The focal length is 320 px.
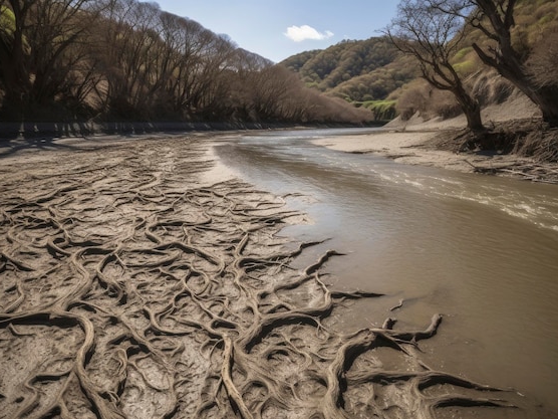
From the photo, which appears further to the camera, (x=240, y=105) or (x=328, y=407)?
(x=240, y=105)

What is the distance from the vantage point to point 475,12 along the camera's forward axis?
633 inches

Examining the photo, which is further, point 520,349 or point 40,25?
point 40,25

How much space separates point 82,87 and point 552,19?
127 feet

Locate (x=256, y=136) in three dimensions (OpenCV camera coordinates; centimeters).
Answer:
(-255, -815, 3548)

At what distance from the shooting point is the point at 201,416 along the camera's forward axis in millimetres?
2163

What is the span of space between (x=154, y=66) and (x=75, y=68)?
14451mm

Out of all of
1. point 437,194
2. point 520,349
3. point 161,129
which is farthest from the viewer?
point 161,129

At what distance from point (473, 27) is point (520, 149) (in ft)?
23.0

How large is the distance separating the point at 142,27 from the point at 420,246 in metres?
37.4

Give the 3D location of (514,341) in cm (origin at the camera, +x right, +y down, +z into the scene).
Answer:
(212, 119, 295)

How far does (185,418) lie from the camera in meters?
2.15

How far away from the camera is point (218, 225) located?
19.9 feet

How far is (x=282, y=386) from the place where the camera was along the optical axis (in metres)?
2.46

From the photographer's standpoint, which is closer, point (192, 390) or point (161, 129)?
point (192, 390)

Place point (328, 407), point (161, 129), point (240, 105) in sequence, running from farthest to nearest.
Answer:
point (240, 105) → point (161, 129) → point (328, 407)

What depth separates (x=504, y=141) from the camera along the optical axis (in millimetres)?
14622

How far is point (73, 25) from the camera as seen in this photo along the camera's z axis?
22.0 meters

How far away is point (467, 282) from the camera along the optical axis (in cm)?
403

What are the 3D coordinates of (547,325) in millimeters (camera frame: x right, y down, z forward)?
(2627, 1131, 3203)

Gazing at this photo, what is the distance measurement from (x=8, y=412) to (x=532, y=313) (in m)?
4.63

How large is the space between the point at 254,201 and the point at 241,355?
5.33 meters

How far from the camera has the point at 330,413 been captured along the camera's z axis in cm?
217
